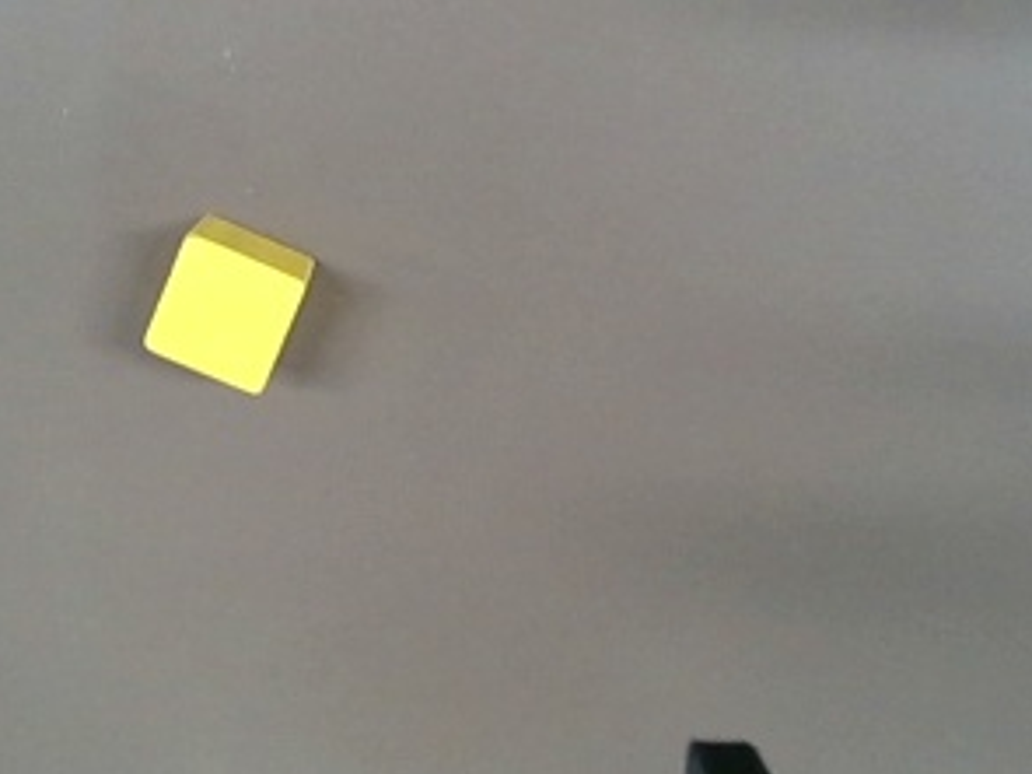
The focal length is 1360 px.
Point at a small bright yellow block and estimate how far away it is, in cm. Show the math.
Position in the image: (236, 285)
Edge pixels: (171, 279), (290, 330)
Size in the image = sqrt((290 - 171)^2 + (330 - 279)^2) = 129 px
Real size: about 4.9 cm
Depth = focal length * real size / size in the image = 1360 * 4.9 / 129 = 51.7 cm
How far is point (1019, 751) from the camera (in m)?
0.598
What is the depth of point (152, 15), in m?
0.543
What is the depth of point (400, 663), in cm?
59.9
